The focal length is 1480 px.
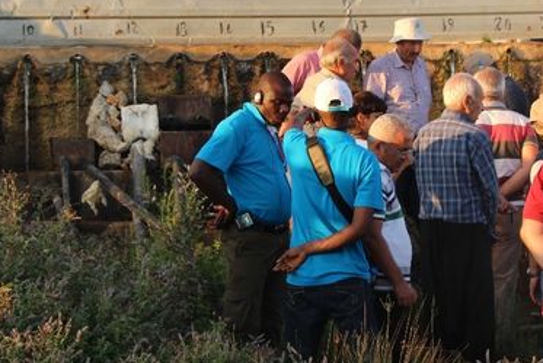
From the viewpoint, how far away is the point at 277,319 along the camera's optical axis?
8.45 meters

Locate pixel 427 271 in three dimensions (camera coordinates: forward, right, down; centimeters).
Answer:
(855, 90, 52)

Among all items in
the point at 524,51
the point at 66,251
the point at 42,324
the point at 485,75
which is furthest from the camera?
the point at 524,51

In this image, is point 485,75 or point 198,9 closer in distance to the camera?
point 485,75

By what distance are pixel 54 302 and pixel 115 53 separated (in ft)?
30.9

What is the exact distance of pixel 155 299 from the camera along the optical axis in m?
8.03

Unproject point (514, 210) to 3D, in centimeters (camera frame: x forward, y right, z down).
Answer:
(943, 155, 19)

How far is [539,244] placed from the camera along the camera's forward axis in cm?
640

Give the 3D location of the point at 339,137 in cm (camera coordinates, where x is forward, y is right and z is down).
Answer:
(768, 36, -23)

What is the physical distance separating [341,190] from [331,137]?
281 millimetres

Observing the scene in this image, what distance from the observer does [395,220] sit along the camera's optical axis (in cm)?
837

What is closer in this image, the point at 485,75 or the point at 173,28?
the point at 485,75

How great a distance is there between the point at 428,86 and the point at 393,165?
2.30 m

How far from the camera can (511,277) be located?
31.6 ft

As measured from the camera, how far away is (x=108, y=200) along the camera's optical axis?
42.7ft

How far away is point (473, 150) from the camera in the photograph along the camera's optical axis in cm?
826

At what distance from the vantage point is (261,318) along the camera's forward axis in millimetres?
8448

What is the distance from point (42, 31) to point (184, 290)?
8600 millimetres

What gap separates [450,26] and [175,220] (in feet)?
25.8

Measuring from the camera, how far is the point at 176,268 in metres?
9.37

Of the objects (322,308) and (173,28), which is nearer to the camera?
(322,308)

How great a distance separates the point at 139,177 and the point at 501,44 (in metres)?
5.03

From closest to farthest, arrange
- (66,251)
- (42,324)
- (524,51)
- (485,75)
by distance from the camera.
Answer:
1. (42,324)
2. (66,251)
3. (485,75)
4. (524,51)
